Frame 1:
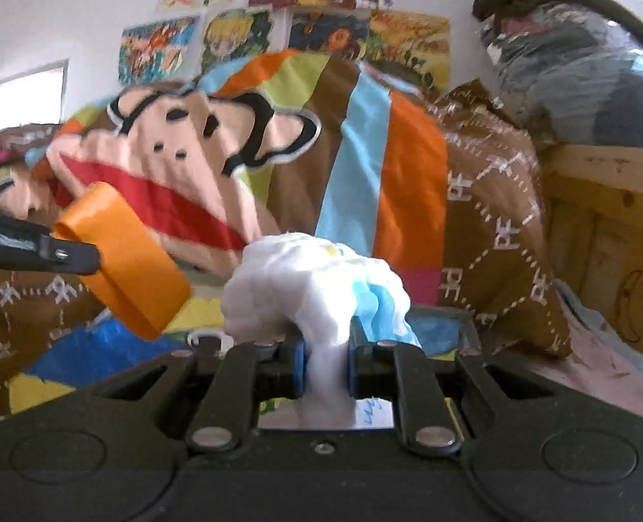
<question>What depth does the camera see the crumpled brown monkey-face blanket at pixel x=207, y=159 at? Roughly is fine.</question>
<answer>It's 47 centimetres away.</answer>
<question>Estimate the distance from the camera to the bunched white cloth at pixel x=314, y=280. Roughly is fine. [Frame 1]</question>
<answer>Its depth is about 13 centimetres.</answer>
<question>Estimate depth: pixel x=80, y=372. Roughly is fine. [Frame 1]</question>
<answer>It's about 30 centimetres away.</answer>
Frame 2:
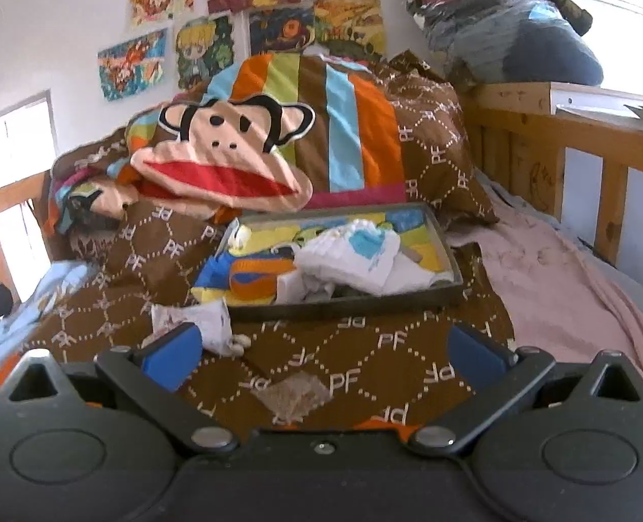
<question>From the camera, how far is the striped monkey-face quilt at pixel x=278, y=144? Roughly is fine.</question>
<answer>Its depth is about 76 centimetres.</answer>
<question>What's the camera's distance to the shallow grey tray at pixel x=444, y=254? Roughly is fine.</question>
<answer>About 54 centimetres from the camera.</answer>
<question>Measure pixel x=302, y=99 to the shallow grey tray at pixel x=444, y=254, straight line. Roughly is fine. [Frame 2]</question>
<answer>My estimate is 45 centimetres.</answer>
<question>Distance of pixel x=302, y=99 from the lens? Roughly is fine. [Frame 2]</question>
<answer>Maybe 77 centimetres.</answer>
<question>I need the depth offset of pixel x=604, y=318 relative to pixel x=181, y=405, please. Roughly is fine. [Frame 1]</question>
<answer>Roughly 37 centimetres farther from the camera.</answer>
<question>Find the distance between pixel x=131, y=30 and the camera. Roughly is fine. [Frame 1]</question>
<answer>The depth is 134 centimetres.</answer>
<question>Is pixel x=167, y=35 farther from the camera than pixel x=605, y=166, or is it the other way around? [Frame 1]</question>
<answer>Pixel x=167, y=35 is more distant.</answer>
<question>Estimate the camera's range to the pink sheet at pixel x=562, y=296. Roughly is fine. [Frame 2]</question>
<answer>It's 44 centimetres away.</answer>
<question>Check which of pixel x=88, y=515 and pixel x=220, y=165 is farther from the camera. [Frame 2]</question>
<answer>The farther one is pixel x=220, y=165.</answer>
